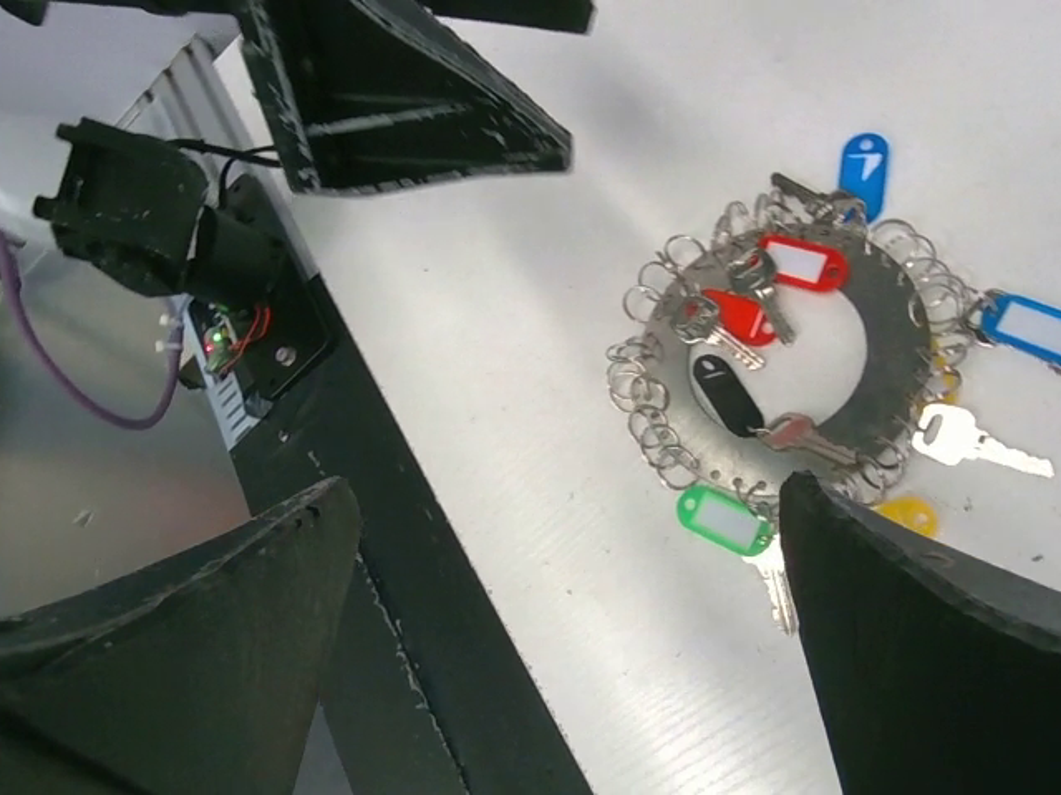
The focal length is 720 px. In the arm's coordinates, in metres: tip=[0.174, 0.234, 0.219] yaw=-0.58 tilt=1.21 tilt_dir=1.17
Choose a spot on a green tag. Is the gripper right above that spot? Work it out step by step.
Green tag: at (720, 520)
Spot straight below the gripper: (768, 557)
Error right in the image ≈ -0.021 m
Error up in the image ≈ 0.018 m
Image right, in the arm's axes = (cos(yaw), sin(yaw)) = (cos(-0.58), sin(-0.58)) = (0.836, -0.548)
Image up, in the arm's axes = (-sin(yaw), cos(yaw)) = (0.548, 0.836)
Move = error right · image right + error up · image up = -0.021 · (0.836, -0.548) + 0.018 · (0.548, 0.836) = (-0.008, 0.027) m
Target = tip + move = (0.174, 0.234) + (-0.008, 0.027) = (0.166, 0.261) m
Length of the move = √((-0.008)² + 0.027²) = 0.028 m
Lined up (within 0.02 m)? 0.028 ≥ 0.02, so no
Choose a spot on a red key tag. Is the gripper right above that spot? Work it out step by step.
Red key tag: at (813, 269)
Spot straight below the gripper: (768, 557)
Error right in the image ≈ 0.034 m
Error up in the image ≈ 0.137 m
Image right, in the arm's axes = (cos(yaw), sin(yaw)) = (cos(-0.58), sin(-0.58)) = (0.836, -0.548)
Image up, in the arm's axes = (-sin(yaw), cos(yaw)) = (0.548, 0.836)
Move = error right · image right + error up · image up = 0.034 · (0.836, -0.548) + 0.137 · (0.548, 0.836) = (0.104, 0.096) m
Target = tip + move = (0.174, 0.234) + (0.104, 0.096) = (0.278, 0.330) m
Length of the move = √(0.104² + 0.096²) = 0.142 m
Lined up (within 0.02 m)? 0.142 ≥ 0.02, so no
